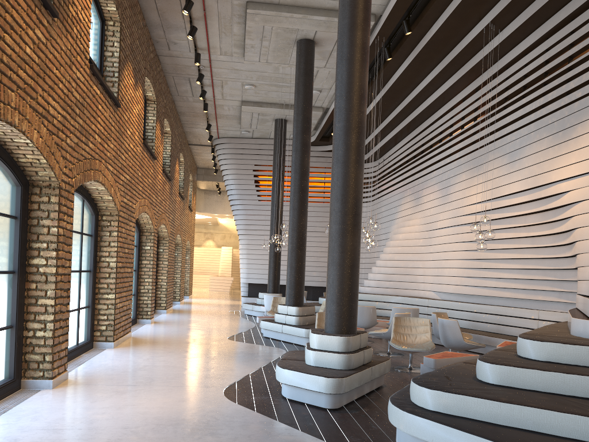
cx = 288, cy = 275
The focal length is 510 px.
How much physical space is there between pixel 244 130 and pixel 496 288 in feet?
35.2

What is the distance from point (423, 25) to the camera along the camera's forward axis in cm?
917

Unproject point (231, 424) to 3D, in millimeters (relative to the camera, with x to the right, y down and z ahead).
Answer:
(-510, 1326, 4528)

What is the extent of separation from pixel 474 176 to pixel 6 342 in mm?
8546

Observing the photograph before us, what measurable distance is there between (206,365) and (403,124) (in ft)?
30.6

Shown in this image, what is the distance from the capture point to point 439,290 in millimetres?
11413

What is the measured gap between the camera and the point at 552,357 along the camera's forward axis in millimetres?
4127

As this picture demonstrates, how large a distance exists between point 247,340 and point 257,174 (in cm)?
978

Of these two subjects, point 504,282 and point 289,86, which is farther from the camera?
point 289,86

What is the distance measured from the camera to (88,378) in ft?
20.0

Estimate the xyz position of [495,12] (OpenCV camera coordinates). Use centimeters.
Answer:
(328, -417, 805)

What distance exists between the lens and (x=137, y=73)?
30.5 ft

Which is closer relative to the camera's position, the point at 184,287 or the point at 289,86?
the point at 289,86

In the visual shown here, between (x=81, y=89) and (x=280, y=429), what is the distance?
15.3 feet

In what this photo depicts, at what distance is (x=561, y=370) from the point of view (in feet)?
12.6

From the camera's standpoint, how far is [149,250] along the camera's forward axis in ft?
39.7

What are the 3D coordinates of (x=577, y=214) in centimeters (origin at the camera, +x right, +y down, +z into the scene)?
(398, -85, 698)

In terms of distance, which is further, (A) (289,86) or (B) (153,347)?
(A) (289,86)

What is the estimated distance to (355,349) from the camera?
566 cm

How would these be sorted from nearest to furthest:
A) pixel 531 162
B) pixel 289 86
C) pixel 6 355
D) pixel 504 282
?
1. pixel 6 355
2. pixel 531 162
3. pixel 504 282
4. pixel 289 86

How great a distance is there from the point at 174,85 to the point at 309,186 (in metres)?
6.50

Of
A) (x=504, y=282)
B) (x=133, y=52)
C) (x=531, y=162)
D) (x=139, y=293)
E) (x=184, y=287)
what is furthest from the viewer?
(x=184, y=287)

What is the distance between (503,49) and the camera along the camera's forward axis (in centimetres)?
881
